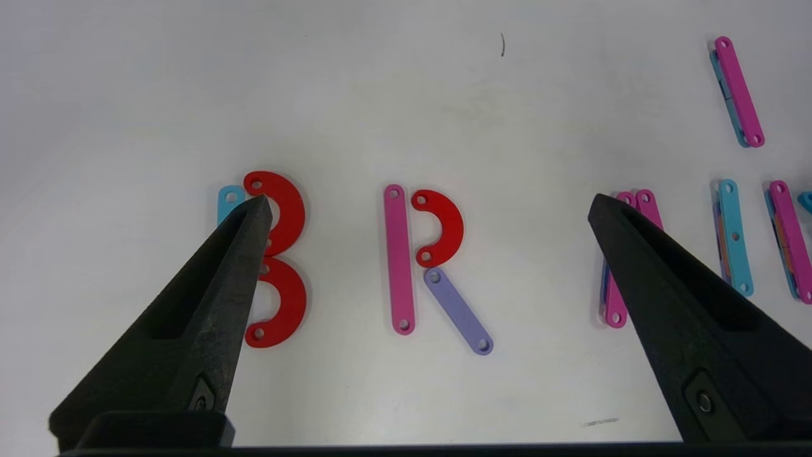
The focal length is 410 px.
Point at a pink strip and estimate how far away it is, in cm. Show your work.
Pixel: (401, 296)
Edge pixels: (394, 184), (404, 335)
Size in pixels = √((404 − 394)² + (335 − 184)²) = 151 px
Real size ≈ 13.0 cm
Depth = focal length × real size ÷ size in pixels = 410 × 13.0 ÷ 151 = 35.3 cm
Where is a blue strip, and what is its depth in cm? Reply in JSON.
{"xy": [728, 189], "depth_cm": 42.5}
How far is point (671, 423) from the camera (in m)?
0.368
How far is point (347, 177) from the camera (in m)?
0.363
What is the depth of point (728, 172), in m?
0.433
